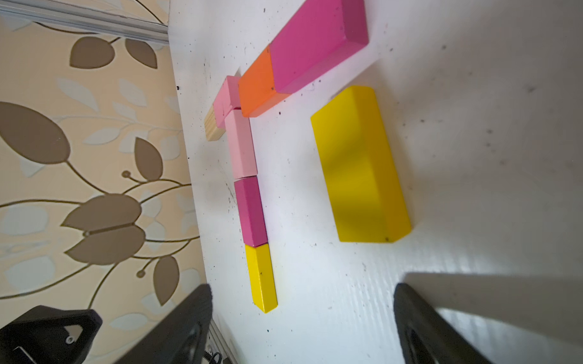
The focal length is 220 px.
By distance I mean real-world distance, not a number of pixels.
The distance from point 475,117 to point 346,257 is 3.4 inches.
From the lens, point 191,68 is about 15.2 inches away.
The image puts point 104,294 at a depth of 20.8 inches.
